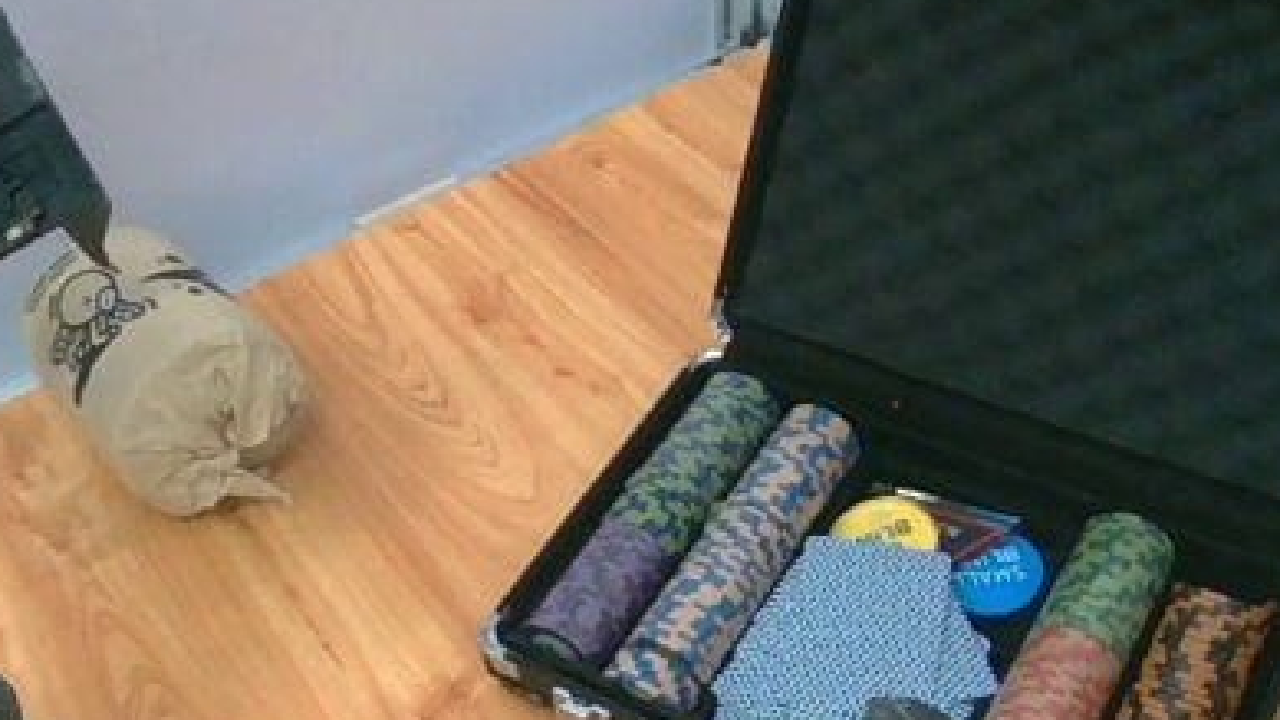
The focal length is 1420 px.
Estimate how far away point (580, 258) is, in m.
0.82
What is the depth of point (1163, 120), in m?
0.58
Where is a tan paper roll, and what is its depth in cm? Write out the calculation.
Location: (169, 366)
Opposite edges: (100, 449), (242, 308)
Apparent span = √((242 − 100)² + (449 − 308)²) = 200 px
Actual span ≈ 9.5 cm
Depth = focal length × actual span ÷ apparent span = 1420 × 9.5 ÷ 200 = 67.5 cm
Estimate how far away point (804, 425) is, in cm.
65.6
